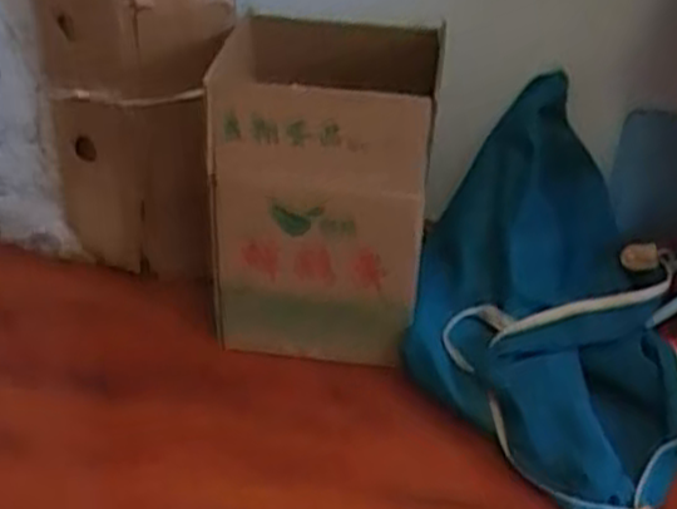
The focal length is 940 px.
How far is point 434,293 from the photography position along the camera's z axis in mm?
1595

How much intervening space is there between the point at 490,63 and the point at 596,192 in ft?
0.858

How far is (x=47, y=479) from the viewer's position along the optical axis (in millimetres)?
1299

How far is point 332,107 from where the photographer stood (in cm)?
125.9

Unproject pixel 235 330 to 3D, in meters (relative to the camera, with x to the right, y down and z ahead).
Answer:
(-0.162, 0.119, 1.481)

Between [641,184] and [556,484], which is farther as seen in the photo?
[641,184]

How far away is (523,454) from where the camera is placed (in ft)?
4.356

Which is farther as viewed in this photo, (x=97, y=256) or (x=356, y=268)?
(x=97, y=256)

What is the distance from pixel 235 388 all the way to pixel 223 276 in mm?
170

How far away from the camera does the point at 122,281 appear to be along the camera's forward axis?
5.374 feet

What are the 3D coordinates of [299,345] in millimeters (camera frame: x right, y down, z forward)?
(-62, 142, 1479)

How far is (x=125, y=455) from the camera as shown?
4.408ft

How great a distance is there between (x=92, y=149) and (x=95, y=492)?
57.4 centimetres

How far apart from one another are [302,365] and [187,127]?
1.335 feet

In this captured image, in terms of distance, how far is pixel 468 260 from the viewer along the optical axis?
5.122 ft

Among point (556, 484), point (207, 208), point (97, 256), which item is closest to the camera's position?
point (556, 484)

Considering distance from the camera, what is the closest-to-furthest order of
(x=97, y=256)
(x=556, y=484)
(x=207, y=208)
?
(x=556, y=484) < (x=207, y=208) < (x=97, y=256)

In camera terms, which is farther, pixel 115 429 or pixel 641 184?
pixel 641 184

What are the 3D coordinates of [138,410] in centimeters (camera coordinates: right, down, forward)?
(-29.7, 23.1, 140.3)

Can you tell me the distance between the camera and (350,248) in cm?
138.3

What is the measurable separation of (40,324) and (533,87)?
0.867 metres

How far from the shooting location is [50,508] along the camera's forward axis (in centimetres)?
126.4

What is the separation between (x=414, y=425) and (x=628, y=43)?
67.7 centimetres
